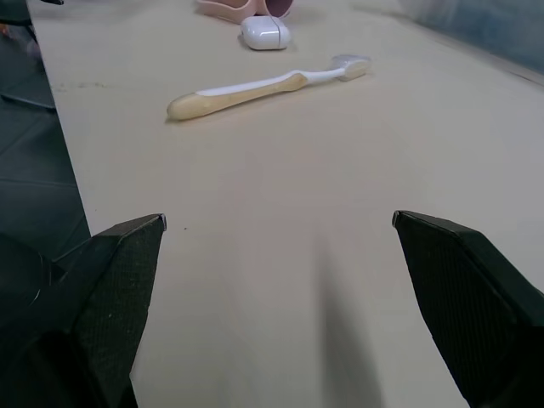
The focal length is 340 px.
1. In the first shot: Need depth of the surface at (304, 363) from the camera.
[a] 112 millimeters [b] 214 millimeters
a
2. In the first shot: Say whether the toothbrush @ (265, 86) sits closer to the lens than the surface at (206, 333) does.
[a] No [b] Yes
a
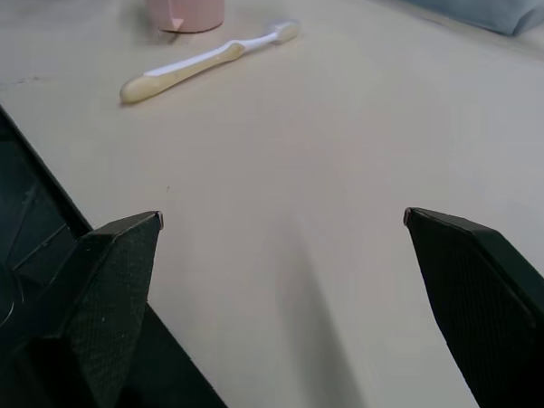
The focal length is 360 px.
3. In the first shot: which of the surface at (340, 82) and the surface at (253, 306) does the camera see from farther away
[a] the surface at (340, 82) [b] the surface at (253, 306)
a
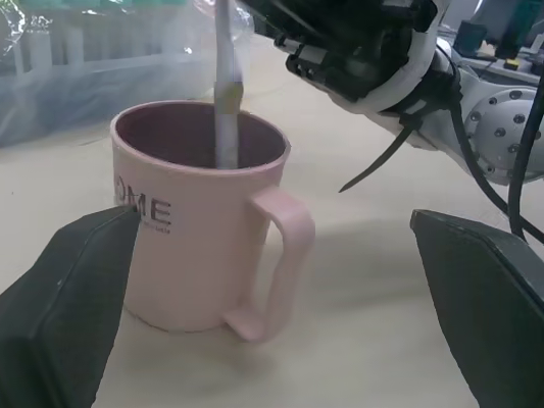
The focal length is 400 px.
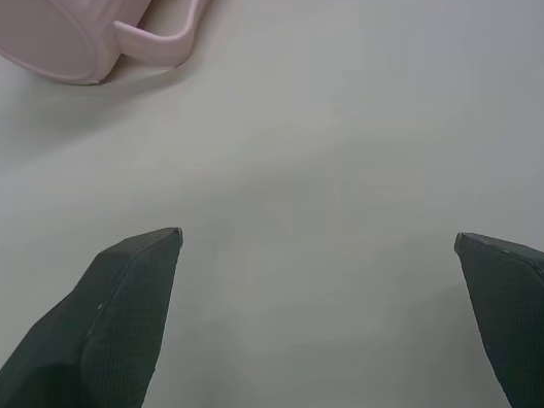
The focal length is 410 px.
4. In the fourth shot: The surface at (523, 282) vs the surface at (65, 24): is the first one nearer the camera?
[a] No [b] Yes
b
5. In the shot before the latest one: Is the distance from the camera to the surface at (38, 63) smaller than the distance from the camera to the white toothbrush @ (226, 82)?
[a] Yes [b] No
b
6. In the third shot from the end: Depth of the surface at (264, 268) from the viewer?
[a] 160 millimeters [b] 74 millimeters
a
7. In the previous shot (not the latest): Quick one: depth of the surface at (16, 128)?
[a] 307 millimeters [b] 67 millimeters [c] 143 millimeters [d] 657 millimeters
a
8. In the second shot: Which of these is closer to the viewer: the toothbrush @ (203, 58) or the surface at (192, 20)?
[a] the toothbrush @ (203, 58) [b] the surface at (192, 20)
a
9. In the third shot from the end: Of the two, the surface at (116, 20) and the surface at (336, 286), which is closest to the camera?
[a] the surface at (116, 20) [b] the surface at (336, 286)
b
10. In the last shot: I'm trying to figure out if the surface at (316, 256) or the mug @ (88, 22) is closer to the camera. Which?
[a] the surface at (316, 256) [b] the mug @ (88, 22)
a
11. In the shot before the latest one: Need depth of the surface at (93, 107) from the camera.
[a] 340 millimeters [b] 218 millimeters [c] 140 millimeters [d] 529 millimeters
a
